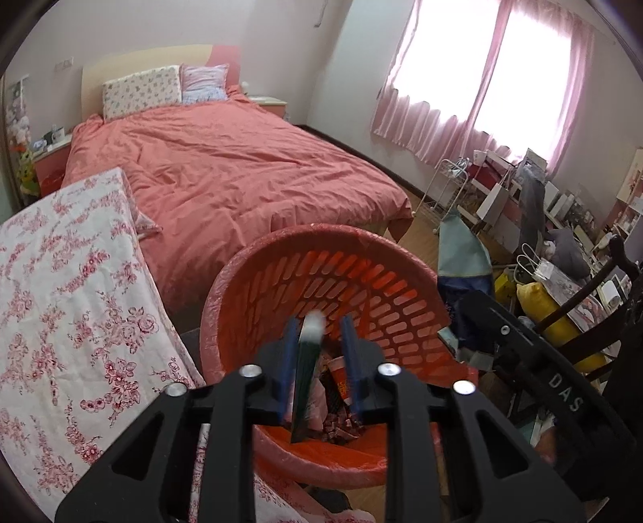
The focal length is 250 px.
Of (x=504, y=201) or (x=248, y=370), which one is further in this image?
(x=504, y=201)

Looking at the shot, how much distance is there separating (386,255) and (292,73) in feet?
9.535

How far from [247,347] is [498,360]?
0.923 ft

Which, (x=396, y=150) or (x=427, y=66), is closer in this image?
(x=427, y=66)

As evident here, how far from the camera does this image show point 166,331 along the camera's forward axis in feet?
0.523

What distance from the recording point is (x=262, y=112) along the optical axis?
1556 millimetres

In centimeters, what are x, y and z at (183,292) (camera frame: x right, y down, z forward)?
(-32.1, 7.2, 51.5)

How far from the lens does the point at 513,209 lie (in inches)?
50.52

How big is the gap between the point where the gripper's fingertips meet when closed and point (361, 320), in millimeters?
267

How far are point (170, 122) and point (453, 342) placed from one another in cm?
176.4

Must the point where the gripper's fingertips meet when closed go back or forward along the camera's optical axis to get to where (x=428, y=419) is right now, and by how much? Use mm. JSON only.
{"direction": "back", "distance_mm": 77}

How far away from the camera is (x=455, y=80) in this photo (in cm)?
147.9

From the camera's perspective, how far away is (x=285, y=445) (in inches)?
5.51

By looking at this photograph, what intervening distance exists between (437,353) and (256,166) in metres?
0.899

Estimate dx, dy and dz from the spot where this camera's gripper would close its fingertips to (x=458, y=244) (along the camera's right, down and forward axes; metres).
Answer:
(0.100, -0.047, 0.030)

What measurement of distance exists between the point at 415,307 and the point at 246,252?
223 millimetres

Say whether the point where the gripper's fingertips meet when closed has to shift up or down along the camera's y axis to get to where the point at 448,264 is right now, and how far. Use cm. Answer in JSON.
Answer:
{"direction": "up", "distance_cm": 3.3}

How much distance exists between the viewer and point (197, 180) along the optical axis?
2.487 ft

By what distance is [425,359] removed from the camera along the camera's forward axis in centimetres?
28.4

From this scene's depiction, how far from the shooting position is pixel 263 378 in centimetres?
7.4

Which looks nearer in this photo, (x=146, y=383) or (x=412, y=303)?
(x=146, y=383)

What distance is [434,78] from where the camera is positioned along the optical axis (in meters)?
1.614

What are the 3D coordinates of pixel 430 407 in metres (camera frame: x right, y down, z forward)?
(0.035, 0.047, 0.064)

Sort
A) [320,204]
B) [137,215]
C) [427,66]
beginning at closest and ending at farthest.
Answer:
[137,215]
[320,204]
[427,66]

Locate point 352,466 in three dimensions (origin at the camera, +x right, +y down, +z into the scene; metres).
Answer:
(0.023, 0.146, 0.132)

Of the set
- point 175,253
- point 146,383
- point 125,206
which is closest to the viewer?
point 146,383

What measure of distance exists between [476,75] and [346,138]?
1633 mm
